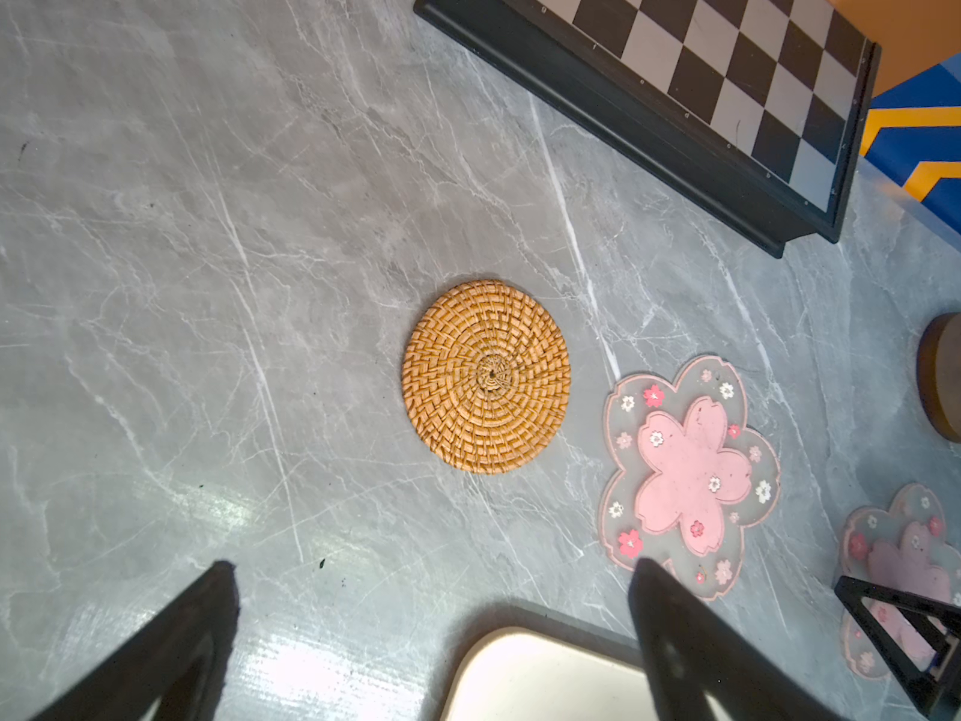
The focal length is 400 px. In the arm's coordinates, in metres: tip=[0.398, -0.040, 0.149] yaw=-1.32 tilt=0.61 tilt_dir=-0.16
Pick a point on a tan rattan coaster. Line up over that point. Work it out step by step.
Tan rattan coaster: at (487, 356)
Spot straight below the gripper: (365, 475)
Offset right in the picture ≈ 0.072 m
Offset up in the picture ≈ 0.063 m
Picture right, in the arm's axes = (cos(yaw), sin(yaw)) = (cos(-1.32), sin(-1.32)) = (0.248, -0.969)
Picture up, in the arm's axes = (-sin(yaw), cos(yaw)) = (0.969, 0.248)
Move = offset right × picture right + offset up × picture up = 0.072 × (0.248, -0.969) + 0.063 × (0.969, 0.248) = (0.079, -0.054) m
New position = tip + move = (0.398, -0.040) + (0.079, -0.054) = (0.477, -0.094) m
Length of the move = √(0.079² + (-0.054)²) = 0.096 m
Lined up already (within 0.02 m)? 0.096 ≥ 0.02, so no
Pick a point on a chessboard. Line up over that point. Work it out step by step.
Chessboard: at (739, 83)
Spot straight below the gripper: (365, 475)
Offset right in the picture ≈ 0.236 m
Offset up in the picture ≈ 0.230 m
Picture right, in the arm's axes = (cos(yaw), sin(yaw)) = (cos(-1.32), sin(-1.32)) = (0.248, -0.969)
Picture up, in the arm's axes = (-sin(yaw), cos(yaw)) = (0.969, 0.248)
Move = offset right × picture right + offset up × picture up = 0.236 × (0.248, -0.969) + 0.230 × (0.969, 0.248) = (0.281, -0.172) m
New position = tip + move = (0.398, -0.040) + (0.281, -0.172) = (0.679, -0.212) m
Length of the move = √(0.281² + (-0.172)²) = 0.329 m
Lined up already (within 0.02 m)? 0.329 ≥ 0.02, so no
